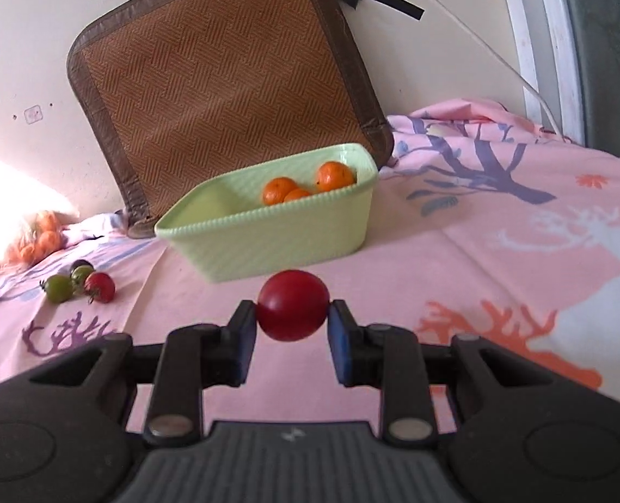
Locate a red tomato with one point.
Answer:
(293, 304)

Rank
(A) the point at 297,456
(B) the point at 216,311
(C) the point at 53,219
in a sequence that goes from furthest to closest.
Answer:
1. (C) the point at 53,219
2. (B) the point at 216,311
3. (A) the point at 297,456

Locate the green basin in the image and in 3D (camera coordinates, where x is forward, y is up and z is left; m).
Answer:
(245, 241), at (0.280, 0.007, 0.044)

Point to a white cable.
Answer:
[461, 25]

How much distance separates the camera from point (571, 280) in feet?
0.637

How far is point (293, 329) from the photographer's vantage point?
0.457ft

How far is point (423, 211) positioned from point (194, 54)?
0.367 meters

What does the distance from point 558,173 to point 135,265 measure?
420mm

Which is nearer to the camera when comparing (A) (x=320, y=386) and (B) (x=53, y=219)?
(A) (x=320, y=386)

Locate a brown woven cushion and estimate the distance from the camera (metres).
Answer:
(223,83), 0.495 metres

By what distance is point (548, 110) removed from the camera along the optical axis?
1.294 feet

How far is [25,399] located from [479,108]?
1.877 feet

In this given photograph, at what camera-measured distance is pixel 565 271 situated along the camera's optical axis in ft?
0.664

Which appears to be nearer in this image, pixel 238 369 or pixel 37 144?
pixel 238 369

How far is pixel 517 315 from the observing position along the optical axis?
0.188 m

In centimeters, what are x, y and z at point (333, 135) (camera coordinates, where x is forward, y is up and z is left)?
(52.9, 15.6, -3.2)

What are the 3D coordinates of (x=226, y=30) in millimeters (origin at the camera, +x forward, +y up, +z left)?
(465, 287, 108)

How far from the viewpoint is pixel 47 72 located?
18.67 inches

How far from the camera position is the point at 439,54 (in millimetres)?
514

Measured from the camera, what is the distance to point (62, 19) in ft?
1.453

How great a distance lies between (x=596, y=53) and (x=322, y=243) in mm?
432
